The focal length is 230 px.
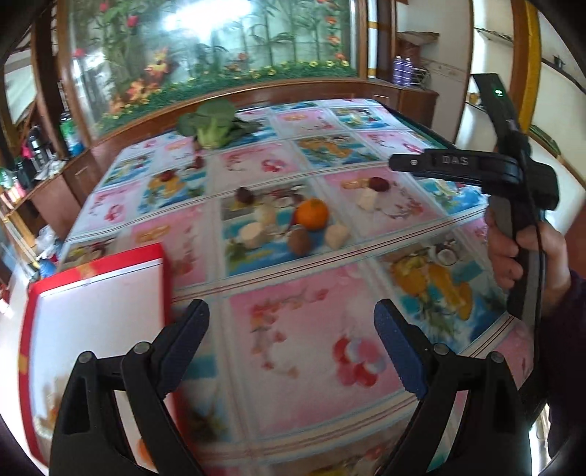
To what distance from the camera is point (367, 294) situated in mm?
189

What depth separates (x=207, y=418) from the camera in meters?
0.122

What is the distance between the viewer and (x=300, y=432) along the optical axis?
116 millimetres

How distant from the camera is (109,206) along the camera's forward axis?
312 millimetres

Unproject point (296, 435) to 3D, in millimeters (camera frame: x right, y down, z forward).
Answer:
(4, 136, 115)

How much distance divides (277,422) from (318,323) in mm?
88

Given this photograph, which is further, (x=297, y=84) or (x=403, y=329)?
(x=297, y=84)

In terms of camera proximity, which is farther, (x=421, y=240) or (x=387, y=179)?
(x=387, y=179)

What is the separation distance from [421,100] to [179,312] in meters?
1.740

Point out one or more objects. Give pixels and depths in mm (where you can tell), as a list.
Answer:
- worktop [304, 322]: 176 mm
- tangerine [311, 213]: 226 mm
- red tray [161, 264]

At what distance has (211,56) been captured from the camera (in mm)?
877

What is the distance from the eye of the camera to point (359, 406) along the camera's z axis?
0.125m

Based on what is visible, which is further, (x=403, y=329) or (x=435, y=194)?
(x=435, y=194)

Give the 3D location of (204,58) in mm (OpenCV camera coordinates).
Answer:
(-477, -1013, 872)

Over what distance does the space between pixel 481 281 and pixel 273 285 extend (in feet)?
0.747

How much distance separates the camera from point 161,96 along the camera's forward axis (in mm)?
916

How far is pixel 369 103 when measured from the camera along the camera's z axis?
1.771ft

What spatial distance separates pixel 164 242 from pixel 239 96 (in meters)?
1.119
